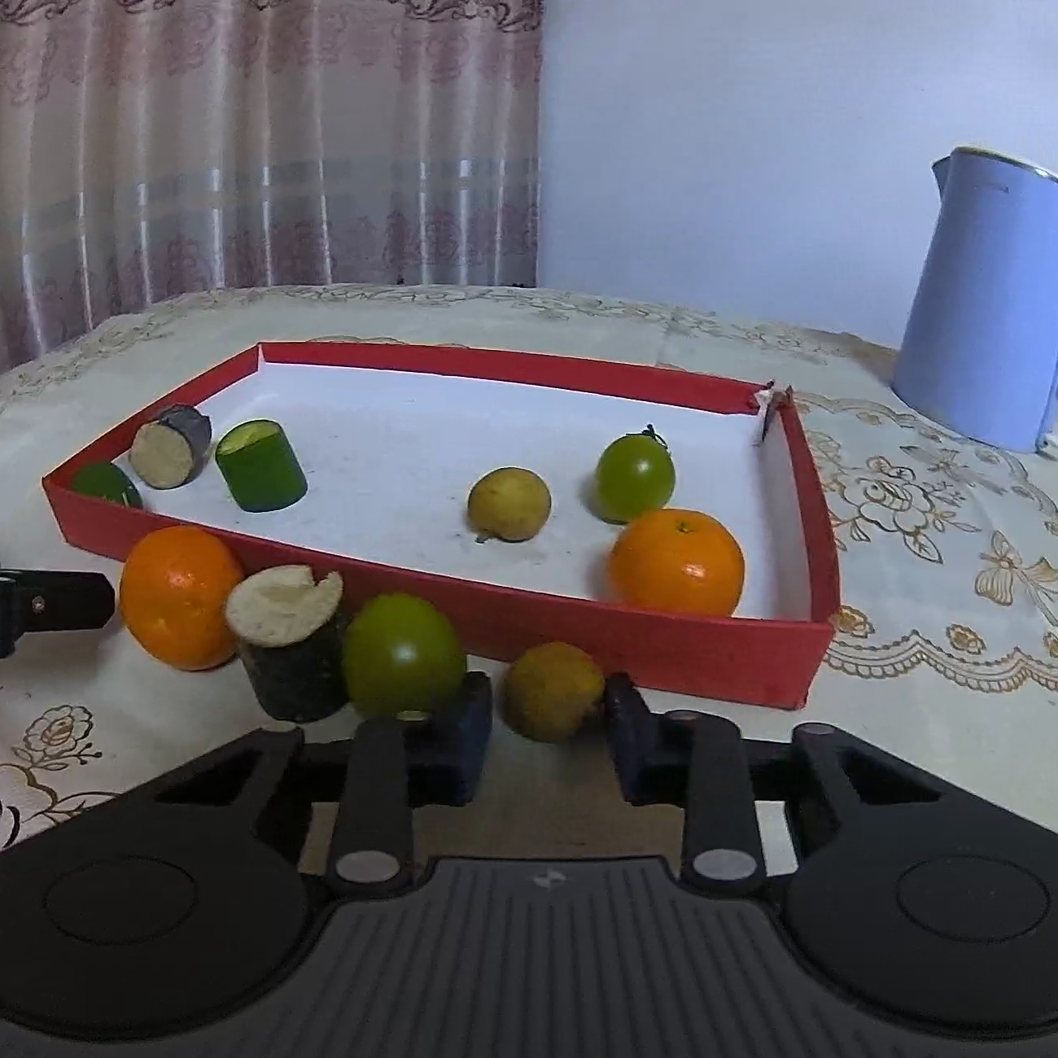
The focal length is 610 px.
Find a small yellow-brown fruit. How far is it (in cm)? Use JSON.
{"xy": [553, 688], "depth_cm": 15.0}
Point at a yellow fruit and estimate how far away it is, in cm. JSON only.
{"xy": [509, 505], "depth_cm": 22.0}
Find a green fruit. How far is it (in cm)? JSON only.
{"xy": [635, 477], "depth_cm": 23.3}
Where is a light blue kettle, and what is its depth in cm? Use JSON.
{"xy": [1017, 302], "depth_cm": 32.2}
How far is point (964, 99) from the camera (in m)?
0.602
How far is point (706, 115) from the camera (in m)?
0.906
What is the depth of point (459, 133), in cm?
104.8
